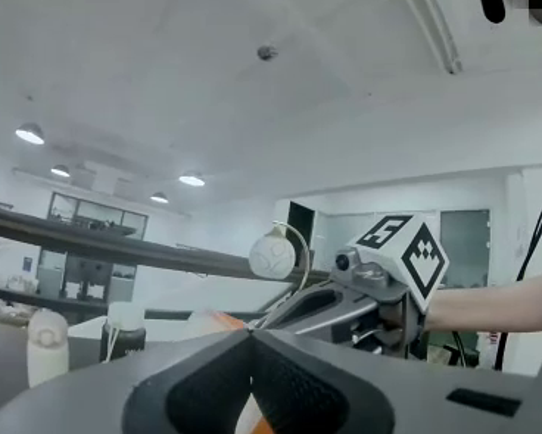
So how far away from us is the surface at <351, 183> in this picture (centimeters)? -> Around 290.2 cm.
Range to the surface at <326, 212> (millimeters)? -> I'd say 5109 mm.
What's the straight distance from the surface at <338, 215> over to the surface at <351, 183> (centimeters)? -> approx 215.7 cm
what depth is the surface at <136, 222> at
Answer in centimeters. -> It's about 562.1 cm away.
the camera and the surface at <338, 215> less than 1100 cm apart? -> yes
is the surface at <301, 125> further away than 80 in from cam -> yes
